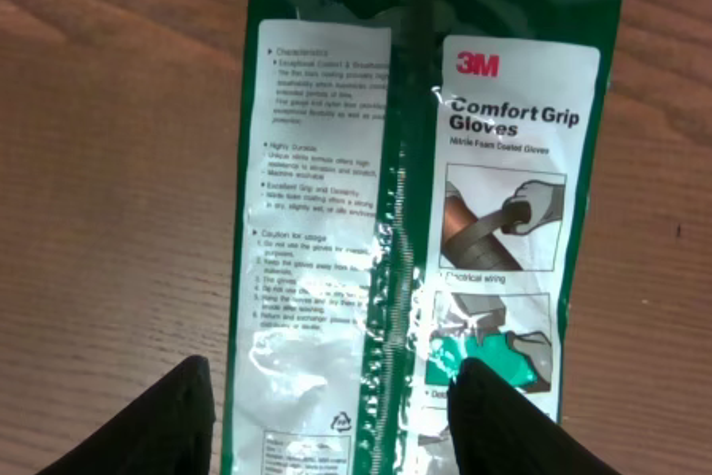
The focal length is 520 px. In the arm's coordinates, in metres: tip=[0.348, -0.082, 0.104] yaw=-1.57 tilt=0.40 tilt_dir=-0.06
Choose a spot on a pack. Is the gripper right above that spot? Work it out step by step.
Pack: pixel (431, 26)
Where the gripper would land: (318, 277)
Offset right in the picture ≈ 0.040 m
Offset up in the picture ≈ 0.093 m
Picture right, in the arm's axes = (cos(yaw), sin(yaw)) = (cos(-1.57), sin(-1.57)) = (0.001, -1.000)
Picture up, in the arm's axes = (-sin(yaw), cos(yaw)) = (1.000, 0.001)
Move = offset right * picture right + offset up * picture up = 0.040 * (0.001, -1.000) + 0.093 * (1.000, 0.001) = (0.093, -0.040) m
New position = tip + move = (0.348, -0.082) + (0.093, -0.040) = (0.441, -0.122) m
Length of the move = sqrt(0.093^2 + (-0.040)^2) = 0.101 m
Lined up (within 0.02 m)? 0.101 >= 0.02, so no
